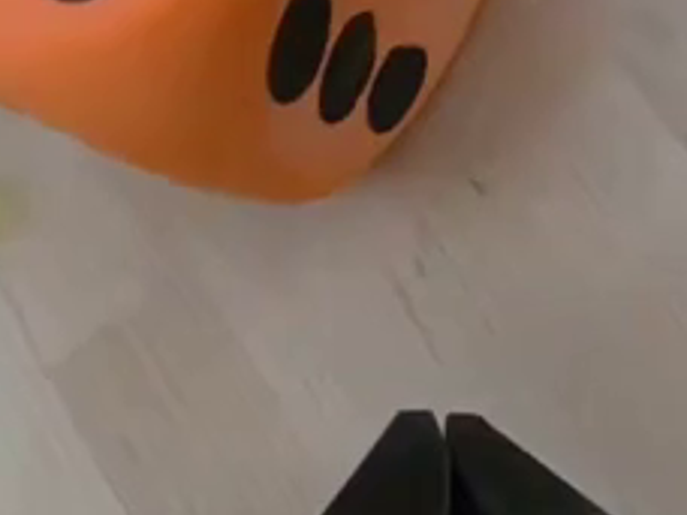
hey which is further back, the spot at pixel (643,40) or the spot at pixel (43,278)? spot at pixel (43,278)
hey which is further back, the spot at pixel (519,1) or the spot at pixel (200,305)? spot at pixel (200,305)
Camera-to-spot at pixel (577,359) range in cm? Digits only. 17.7
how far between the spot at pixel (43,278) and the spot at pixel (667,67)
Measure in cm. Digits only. 14.2
